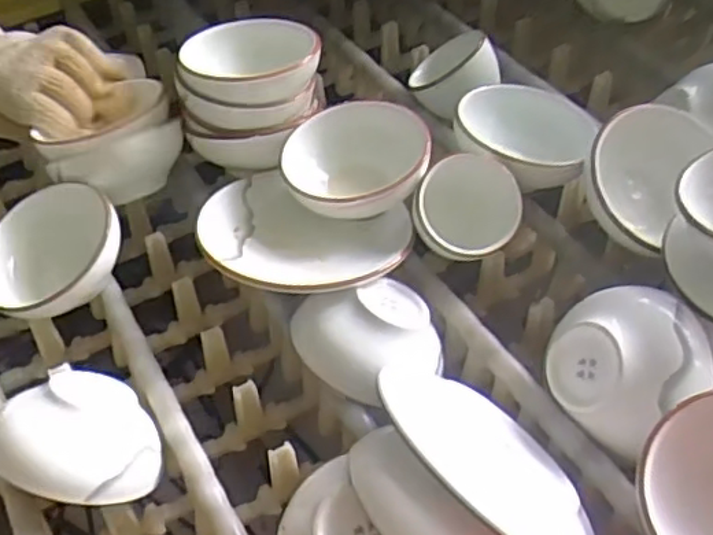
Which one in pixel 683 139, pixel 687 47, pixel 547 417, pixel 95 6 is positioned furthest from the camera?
pixel 95 6

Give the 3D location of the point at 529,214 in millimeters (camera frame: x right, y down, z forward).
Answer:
(130, -40, 579)

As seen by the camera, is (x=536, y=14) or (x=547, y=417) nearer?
(x=547, y=417)

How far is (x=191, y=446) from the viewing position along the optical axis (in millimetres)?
465

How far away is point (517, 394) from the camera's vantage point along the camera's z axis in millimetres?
491

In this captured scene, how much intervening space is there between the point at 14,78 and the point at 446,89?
34.1cm

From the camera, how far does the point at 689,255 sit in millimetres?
493

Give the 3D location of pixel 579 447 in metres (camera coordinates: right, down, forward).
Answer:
(0.132, 0.107, 0.461)

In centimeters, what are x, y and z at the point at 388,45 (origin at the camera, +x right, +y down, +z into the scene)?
(3.2, -22.0, 76.2)

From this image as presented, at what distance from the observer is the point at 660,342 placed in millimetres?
445

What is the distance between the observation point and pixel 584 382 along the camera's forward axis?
463 mm

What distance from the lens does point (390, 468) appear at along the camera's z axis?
38.1 cm

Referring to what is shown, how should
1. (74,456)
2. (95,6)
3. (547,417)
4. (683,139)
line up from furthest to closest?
(95,6)
(683,139)
(547,417)
(74,456)

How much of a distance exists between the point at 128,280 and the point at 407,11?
1.360ft

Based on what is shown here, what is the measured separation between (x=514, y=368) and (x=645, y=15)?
1.262 feet

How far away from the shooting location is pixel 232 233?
54.7cm

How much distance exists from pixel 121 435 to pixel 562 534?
259mm

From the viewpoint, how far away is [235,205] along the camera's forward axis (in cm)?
57.7

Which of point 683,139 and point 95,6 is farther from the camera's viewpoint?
point 95,6

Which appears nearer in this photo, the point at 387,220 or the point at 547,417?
the point at 547,417

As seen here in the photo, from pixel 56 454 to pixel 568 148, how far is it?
1.356 feet

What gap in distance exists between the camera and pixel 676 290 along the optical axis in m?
0.483

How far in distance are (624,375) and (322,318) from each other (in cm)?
18.6
